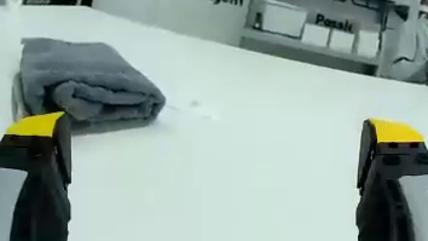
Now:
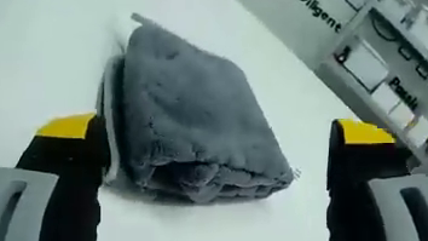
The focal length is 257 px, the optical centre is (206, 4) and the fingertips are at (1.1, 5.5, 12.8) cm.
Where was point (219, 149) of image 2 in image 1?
[74, 74]
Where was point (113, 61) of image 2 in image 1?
[15, 77]
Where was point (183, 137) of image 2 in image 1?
[48, 73]
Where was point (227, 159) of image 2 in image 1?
[82, 78]
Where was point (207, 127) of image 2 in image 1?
[68, 69]
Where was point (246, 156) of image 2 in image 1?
[99, 77]
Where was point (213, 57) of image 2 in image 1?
[80, 43]
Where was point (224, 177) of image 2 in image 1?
[87, 92]
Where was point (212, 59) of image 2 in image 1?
[78, 44]
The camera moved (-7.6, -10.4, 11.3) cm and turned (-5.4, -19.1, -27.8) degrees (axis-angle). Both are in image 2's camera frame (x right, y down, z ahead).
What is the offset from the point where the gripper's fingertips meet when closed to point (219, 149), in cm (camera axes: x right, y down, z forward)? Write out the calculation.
In image 1: (74, 74)
Lens distortion: too large to triangulate
Depth: about 15.8 cm
Right of the camera: about 0.9 cm
Down from the camera: about 10.1 cm
From the fingertips = (right, down, depth) - fingertips = (0.9, 10.1, 15.8) - (1.1, 5.5, 12.8) = (-0.2, 4.6, 3.0) cm
Between the fingers? no
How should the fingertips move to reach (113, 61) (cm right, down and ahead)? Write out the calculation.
In image 1: (15, 77)
Lens distortion: too large to triangulate
Depth: about 24.9 cm
Right of the camera: about -9.7 cm
Down from the camera: about 5.9 cm
From the fingertips = (right, down, depth) - fingertips = (-9.7, 5.9, 24.9) - (1.1, 5.5, 12.8) = (-10.8, 0.4, 12.1) cm
Between the fingers? no
